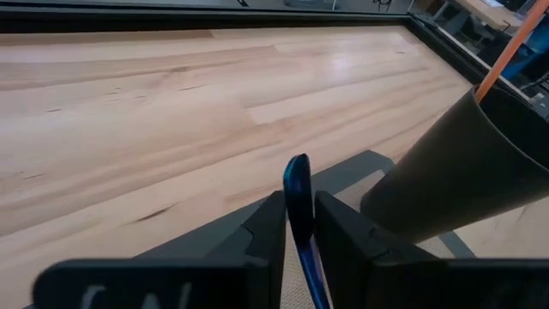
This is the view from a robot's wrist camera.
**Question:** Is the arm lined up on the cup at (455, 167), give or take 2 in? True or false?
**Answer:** False.

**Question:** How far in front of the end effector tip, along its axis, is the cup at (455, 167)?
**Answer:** 0.058 m.

